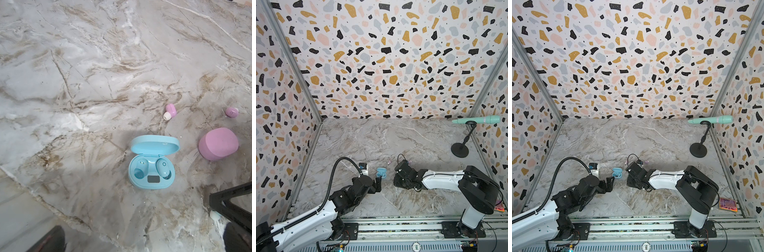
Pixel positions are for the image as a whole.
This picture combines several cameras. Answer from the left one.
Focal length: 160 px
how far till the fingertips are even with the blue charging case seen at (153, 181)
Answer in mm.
About 91 millimeters.
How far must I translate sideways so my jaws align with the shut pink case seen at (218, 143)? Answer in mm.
111 millimeters to the right to line up with the shut pink case seen at (218, 143).
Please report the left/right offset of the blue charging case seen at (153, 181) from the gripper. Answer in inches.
Just about 0.5 inches to the right.
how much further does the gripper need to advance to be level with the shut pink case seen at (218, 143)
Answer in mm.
That'd be 144 millimeters.
